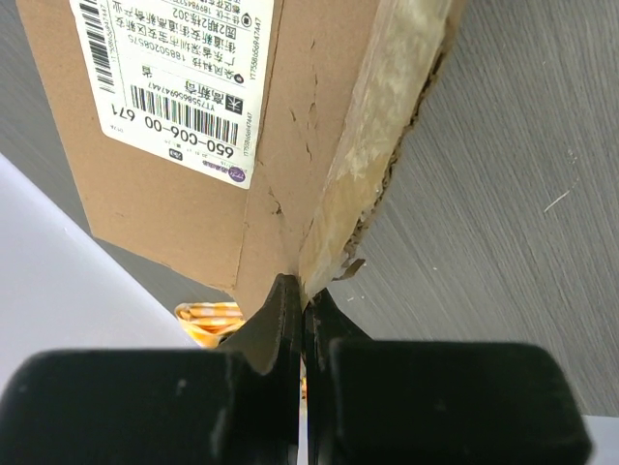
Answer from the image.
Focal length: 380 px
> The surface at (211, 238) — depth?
19.9 centimeters
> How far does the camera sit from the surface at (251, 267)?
19.9 centimeters
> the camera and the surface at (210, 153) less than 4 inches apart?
no
